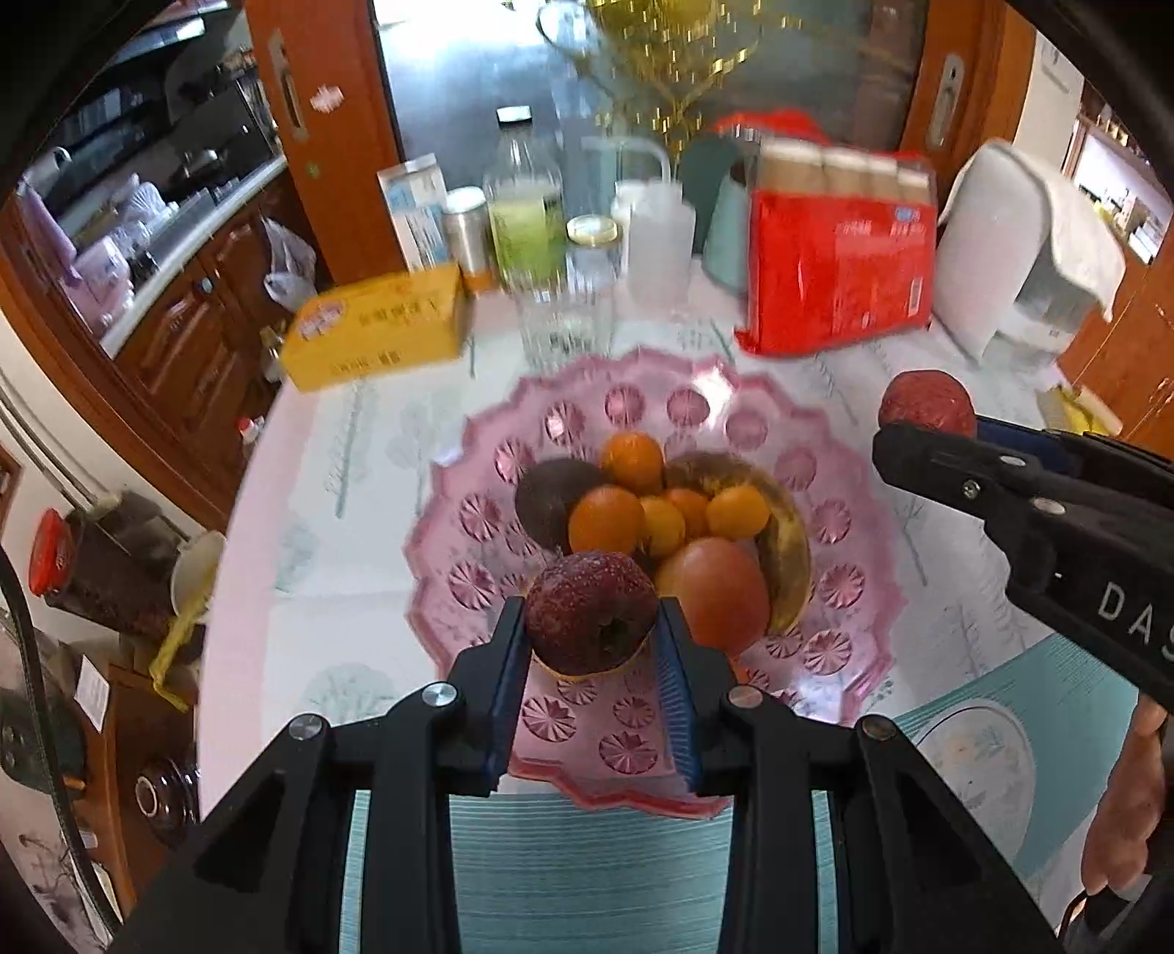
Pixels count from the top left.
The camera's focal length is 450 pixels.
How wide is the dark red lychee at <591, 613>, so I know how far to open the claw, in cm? 3.3 cm
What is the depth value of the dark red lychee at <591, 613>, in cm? 10.1 cm
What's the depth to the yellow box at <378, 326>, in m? 0.356 m
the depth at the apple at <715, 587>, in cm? 21.5 cm
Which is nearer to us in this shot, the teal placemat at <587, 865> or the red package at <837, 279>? the teal placemat
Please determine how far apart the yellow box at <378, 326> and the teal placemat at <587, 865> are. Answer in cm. 44.1 cm
